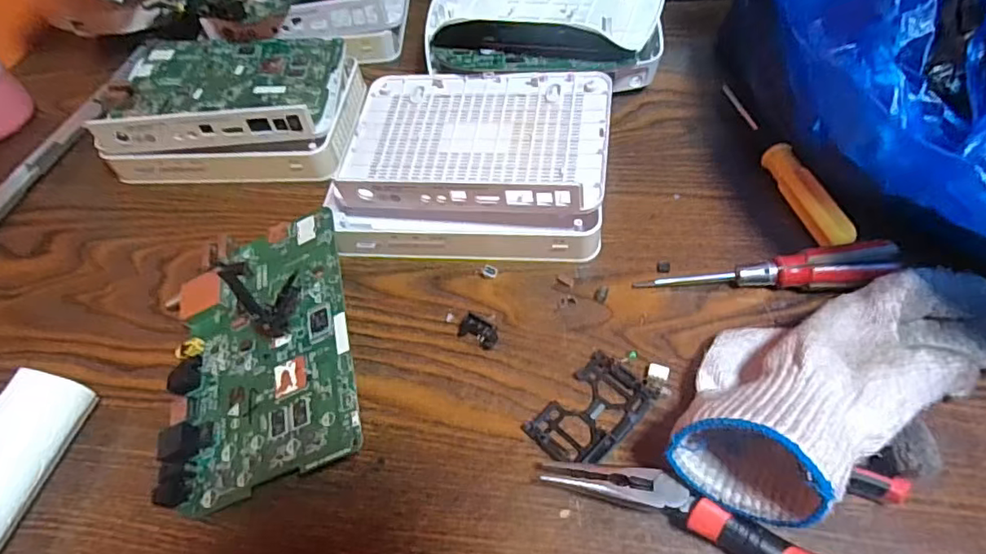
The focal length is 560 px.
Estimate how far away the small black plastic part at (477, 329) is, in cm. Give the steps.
Endpoints: (460, 321), (498, 340)
Real size ≈ 2.5 cm
Apparent size = √((498 - 460)² + (340 - 321)²) = 42 px
Depth = focal length · real size / apparent size = 560 · 2.5 / 42 = 33.3 cm
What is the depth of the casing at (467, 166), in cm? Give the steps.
Endpoints: (329, 186), (606, 184)
Real size ≈ 18.8 cm
Apparent size = √((606 - 329)² + (186 - 184)²) = 277 px
Depth = focal length · real size / apparent size = 560 · 18.8 / 277 = 38.0 cm
